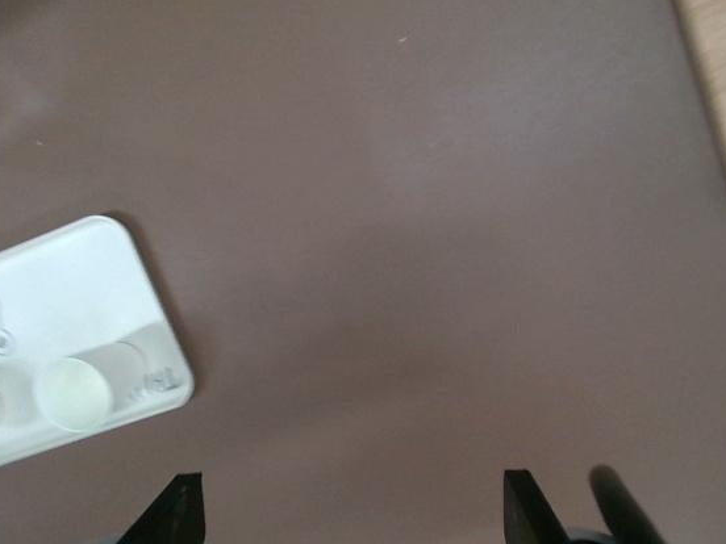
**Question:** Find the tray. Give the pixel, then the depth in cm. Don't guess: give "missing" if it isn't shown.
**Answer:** <82, 292>, 54.7 centimetres

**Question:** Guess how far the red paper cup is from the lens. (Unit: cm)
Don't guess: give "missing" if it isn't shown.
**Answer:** missing

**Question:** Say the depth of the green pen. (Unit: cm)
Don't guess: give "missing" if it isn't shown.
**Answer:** missing

